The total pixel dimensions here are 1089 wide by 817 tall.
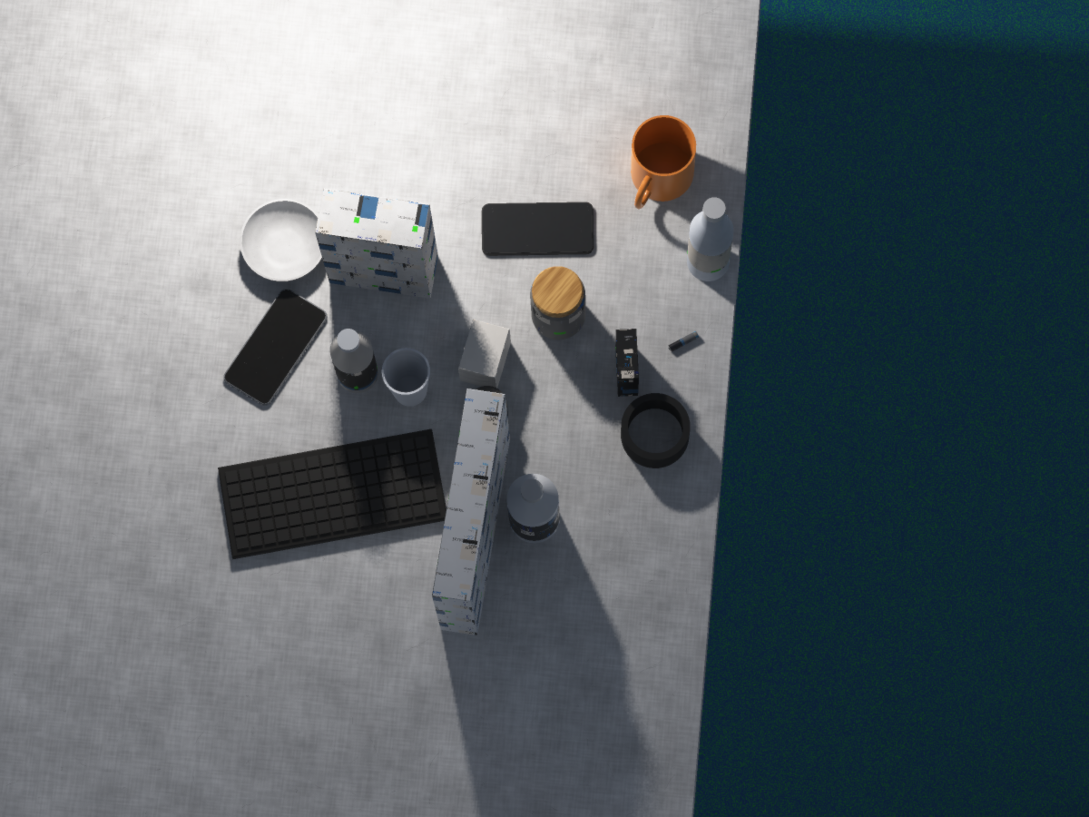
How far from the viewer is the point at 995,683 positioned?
4.746 metres

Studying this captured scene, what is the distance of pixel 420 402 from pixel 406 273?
7.35 inches

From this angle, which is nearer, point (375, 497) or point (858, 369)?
point (375, 497)

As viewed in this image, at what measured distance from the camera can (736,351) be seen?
4894mm

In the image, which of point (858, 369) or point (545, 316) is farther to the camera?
point (858, 369)

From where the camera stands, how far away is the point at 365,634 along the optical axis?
13.529ft

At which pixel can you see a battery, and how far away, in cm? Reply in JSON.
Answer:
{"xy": [683, 341], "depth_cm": 421.3}

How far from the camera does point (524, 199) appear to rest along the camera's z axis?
168.61 inches

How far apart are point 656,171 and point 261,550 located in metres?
0.776

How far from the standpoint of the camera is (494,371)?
13.611 feet

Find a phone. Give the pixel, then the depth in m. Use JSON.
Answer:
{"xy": [275, 347], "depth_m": 4.223}

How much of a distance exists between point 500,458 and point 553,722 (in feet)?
1.197

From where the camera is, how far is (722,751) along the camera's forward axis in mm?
4726

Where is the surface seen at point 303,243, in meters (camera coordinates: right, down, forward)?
(-0.341, -0.233, 4.267)

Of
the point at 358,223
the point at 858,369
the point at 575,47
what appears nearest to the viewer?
the point at 358,223

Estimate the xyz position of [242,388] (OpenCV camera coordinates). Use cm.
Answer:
(-42.1, -2.7, 420.8)

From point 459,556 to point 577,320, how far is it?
1.435 ft

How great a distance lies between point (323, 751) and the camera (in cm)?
408.3

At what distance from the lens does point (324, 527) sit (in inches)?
163.22
